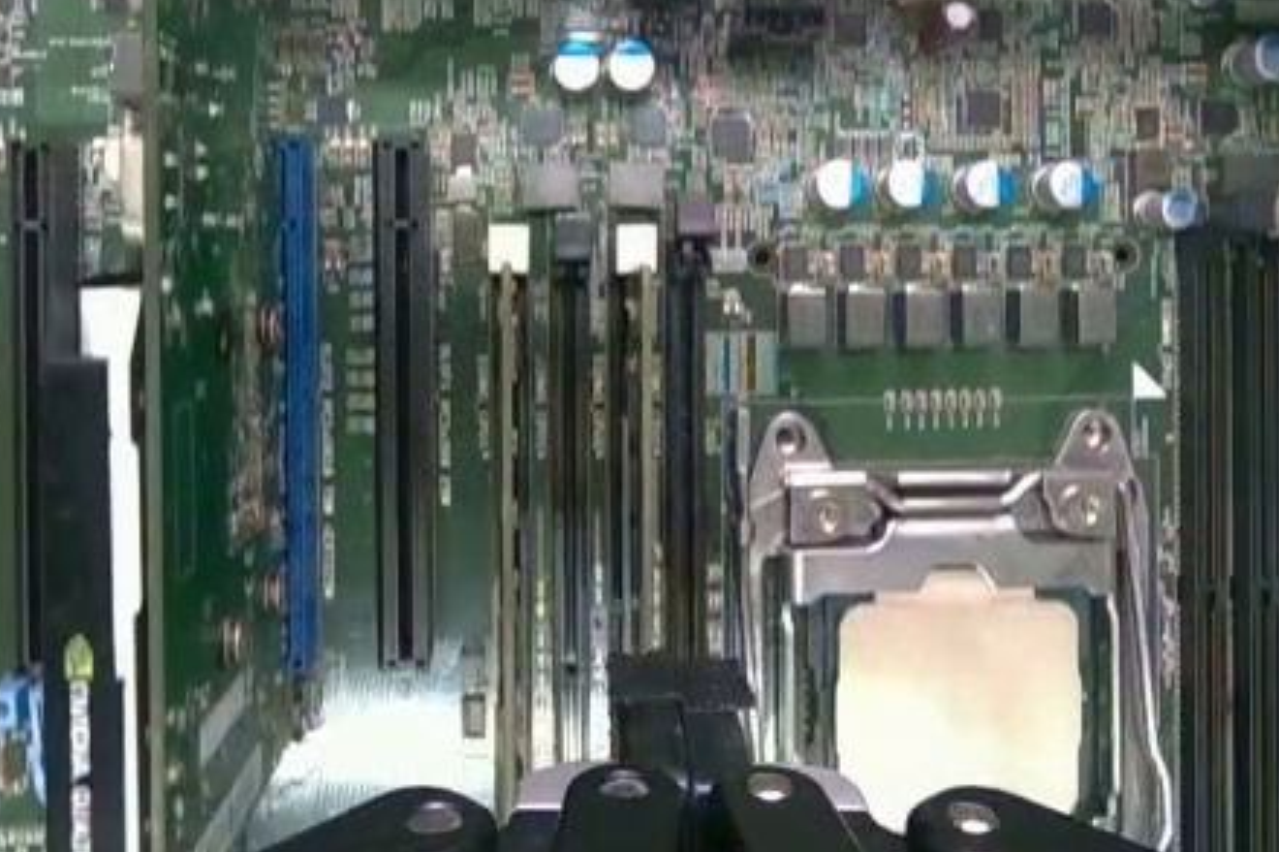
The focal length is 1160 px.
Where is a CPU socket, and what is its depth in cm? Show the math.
Location: (954, 670)
Endpoints: (736, 628), (1152, 628)
Span in the image = 1152 - 736 = 416 px
True span: about 7.4 cm
Distance from the camera = focal length * true span / span in the image = 1160 * 7.4 / 416 = 20.6 cm
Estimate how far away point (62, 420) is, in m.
0.131
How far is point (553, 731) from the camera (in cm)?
20.1
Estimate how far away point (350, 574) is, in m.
0.202
